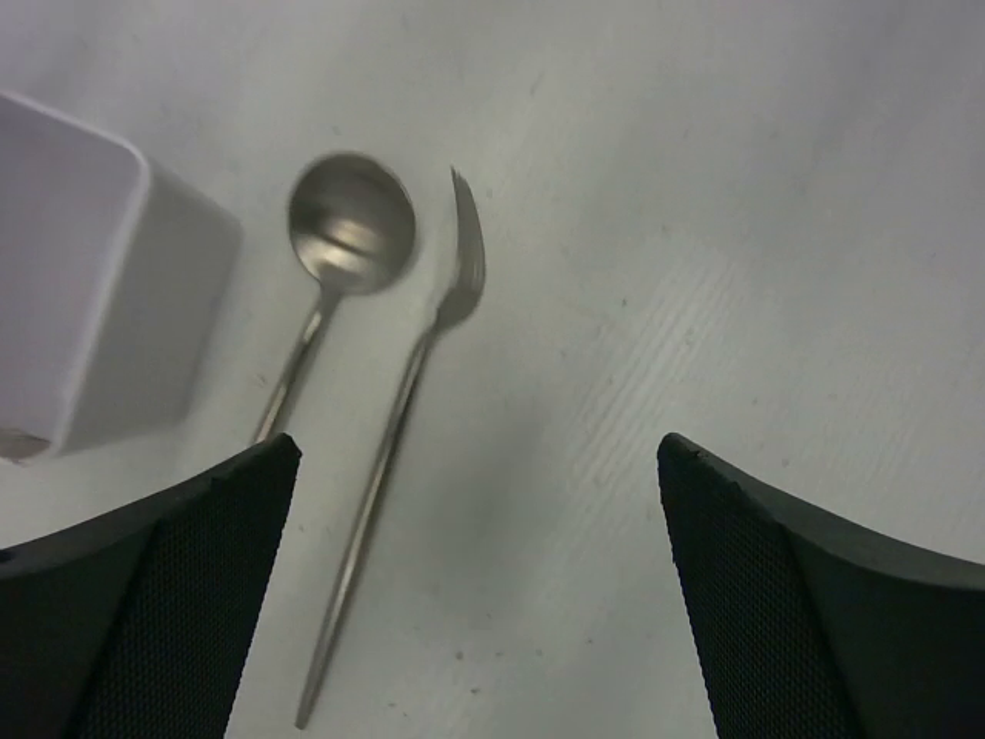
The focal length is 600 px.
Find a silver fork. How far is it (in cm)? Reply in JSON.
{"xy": [459, 300], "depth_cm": 23.6}
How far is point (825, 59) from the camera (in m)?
0.242
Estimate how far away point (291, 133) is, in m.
0.234
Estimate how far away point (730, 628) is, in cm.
10.1
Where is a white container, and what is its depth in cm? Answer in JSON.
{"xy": [108, 314], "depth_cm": 16.5}
